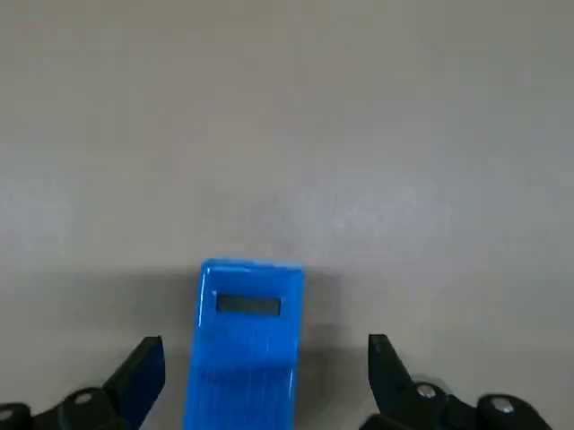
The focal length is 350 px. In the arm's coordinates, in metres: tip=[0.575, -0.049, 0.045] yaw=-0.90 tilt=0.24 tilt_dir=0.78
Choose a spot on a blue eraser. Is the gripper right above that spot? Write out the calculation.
Blue eraser: pixel (247, 336)
Spot straight below the gripper: (269, 336)
Offset right in the picture ≈ -0.011 m
Offset up in the picture ≈ -0.001 m
Picture right, in the arm's axes = (cos(yaw), sin(yaw)) = (cos(-0.90), sin(-0.90)) = (0.622, -0.783)
Picture up, in the arm's axes = (-sin(yaw), cos(yaw)) = (0.783, 0.622)
Move = offset right × picture right + offset up × picture up = -0.011 × (0.622, -0.783) + (-0.001) × (0.783, 0.622) = (-0.008, 0.008) m
Goal = tip + move = (0.575, -0.049) + (-0.008, 0.008) = (0.567, -0.041) m
Length of the move = √((-0.008)² + 0.008²) = 0.011 m
Lined up (within 0.02 m)? 0.011 < 0.02, so yes
